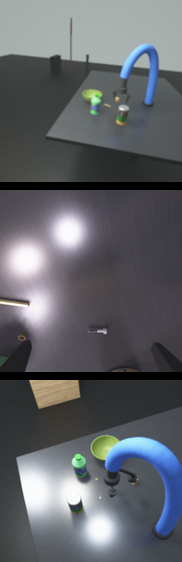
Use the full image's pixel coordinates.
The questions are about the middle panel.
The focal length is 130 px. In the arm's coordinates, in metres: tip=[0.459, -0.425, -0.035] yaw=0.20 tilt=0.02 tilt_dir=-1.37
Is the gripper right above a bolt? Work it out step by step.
Bolt: pixel (98, 330)
Where the gripper would land: (87, 296)
Offset right in the image ≈ 0.017 m
Offset up in the image ≈ -0.050 m
Image right, in the arm's axes = (cos(yaw), sin(yaw)) = (cos(0.20), sin(0.20)) = (0.980, 0.199)
Image up, in the arm's axes = (-sin(yaw), cos(yaw)) = (-0.199, 0.980)
Move = offset right × image right + offset up × image up = 0.017 × (0.980, 0.199) + (-0.050) × (-0.199, 0.980) = (0.027, -0.046) m
Target = tip + move = (0.459, -0.425) + (0.027, -0.046) = (0.486, -0.471) m
Distance to move = √(0.027² + (-0.046)²) = 0.053 m
Lined up (within 0.02 m)? 0.053 ≥ 0.02, so no
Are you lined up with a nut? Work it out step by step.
Nut: pixel (22, 336)
Where the gripper would land: (87, 296)
Offset right in the image ≈ -0.088 m
Offset up in the image ≈ -0.070 m
Image right, in the arm's axes = (cos(yaw), sin(yaw)) = (cos(0.20), sin(0.20)) = (0.980, 0.199)
Image up, in the arm's axes = (-sin(yaw), cos(yaw)) = (-0.199, 0.980)
Move = offset right × image right + offset up × image up = -0.088 × (0.980, 0.199) + (-0.070) × (-0.199, 0.980) = (-0.072, -0.086) m
Target = tip + move = (0.459, -0.425) + (-0.072, -0.086) = (0.387, -0.511) m
Distance to move = √((-0.072)² + (-0.086)²) = 0.112 m
Lined up (within 0.02 m)? 0.112 ≥ 0.02, so no
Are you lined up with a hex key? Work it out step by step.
Hex key: pixel (0, 301)
Where the gripper would land: (87, 296)
Offset right in the image ≈ -0.098 m
Offset up in the image ≈ -0.006 m
Image right, in the arm's axes = (cos(yaw), sin(yaw)) = (cos(0.20), sin(0.20)) = (0.980, 0.199)
Image up, in the arm's axes = (-sin(yaw), cos(yaw)) = (-0.199, 0.980)
Move = offset right × image right + offset up × image up = -0.098 × (0.980, 0.199) + (-0.006) × (-0.199, 0.980) = (-0.095, -0.025) m
Target = tip + move = (0.459, -0.425) + (-0.095, -0.025) = (0.364, -0.450) m
Distance to move = √((-0.095)² + (-0.025)²) = 0.098 m
Lined up (within 0.02 m)? 0.098 ≥ 0.02, so no
